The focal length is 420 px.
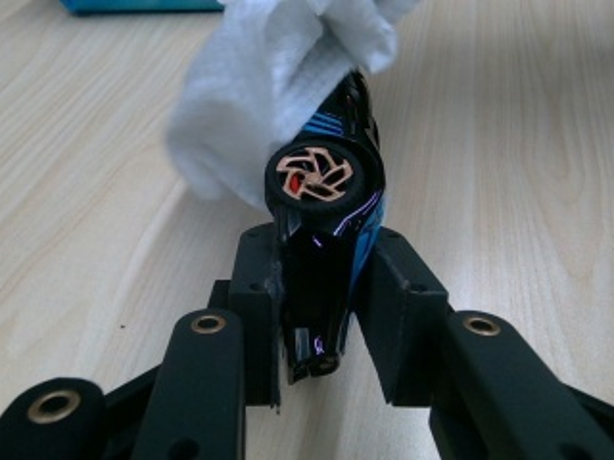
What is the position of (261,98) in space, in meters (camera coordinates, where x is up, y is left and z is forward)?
(0.026, 0.009, 0.083)

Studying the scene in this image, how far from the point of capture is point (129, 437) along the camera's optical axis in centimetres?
5.9

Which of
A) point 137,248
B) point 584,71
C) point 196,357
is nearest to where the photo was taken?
point 196,357

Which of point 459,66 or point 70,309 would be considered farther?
point 459,66

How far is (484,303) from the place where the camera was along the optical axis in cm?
14.6

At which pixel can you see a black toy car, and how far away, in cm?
(327,206), 7.7 cm

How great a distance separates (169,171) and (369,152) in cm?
12.3

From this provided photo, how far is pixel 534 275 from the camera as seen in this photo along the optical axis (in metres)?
0.154

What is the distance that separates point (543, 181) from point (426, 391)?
0.452ft

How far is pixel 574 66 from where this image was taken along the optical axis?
0.233m

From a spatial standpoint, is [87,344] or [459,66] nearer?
[87,344]

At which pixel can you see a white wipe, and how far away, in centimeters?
(279,77), 8.4 centimeters

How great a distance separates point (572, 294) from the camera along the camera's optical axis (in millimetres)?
149

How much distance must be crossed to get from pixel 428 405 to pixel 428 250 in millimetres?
86

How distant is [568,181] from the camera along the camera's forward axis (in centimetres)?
18.2

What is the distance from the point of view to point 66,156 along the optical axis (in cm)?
18.7

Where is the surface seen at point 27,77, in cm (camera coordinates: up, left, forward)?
(8.6, 15.7, 22.4)

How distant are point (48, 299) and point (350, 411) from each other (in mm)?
110

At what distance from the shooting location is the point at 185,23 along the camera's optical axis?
0.259 metres
